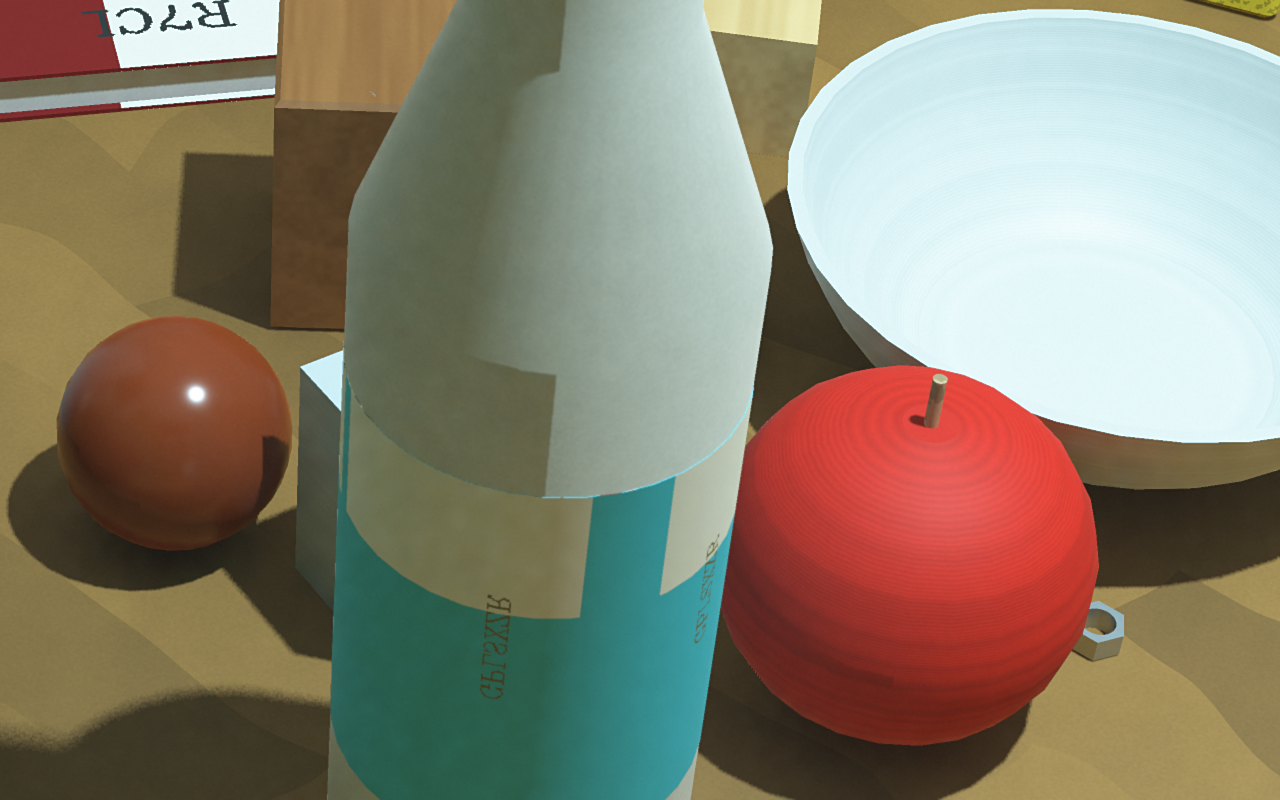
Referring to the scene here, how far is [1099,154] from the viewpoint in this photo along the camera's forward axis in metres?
0.68

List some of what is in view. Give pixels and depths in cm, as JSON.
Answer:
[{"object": "bowl", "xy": [1064, 229], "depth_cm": 67.4}, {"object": "nut", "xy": [1107, 625], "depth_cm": 59.1}]

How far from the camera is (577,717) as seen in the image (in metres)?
0.47

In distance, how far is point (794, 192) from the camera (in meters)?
0.62

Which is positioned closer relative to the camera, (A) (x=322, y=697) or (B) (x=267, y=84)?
(A) (x=322, y=697)

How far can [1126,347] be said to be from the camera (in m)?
0.65

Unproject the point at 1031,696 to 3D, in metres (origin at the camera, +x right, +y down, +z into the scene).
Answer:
(0.068, 0.051, 0.549)

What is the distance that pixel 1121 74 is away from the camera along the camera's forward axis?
67.5 cm

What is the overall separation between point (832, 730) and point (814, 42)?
182mm

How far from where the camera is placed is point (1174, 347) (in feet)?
2.14

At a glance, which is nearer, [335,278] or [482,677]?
[482,677]

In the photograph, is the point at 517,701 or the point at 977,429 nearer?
the point at 517,701

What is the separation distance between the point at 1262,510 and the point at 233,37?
0.798ft

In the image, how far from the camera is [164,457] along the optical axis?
558 mm

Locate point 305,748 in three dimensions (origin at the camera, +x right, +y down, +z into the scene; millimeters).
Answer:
(-59, 61, 553)

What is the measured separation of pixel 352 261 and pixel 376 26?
18.8 cm

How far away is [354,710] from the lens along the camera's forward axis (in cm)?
48.9

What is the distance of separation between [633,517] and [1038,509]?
0.11 metres
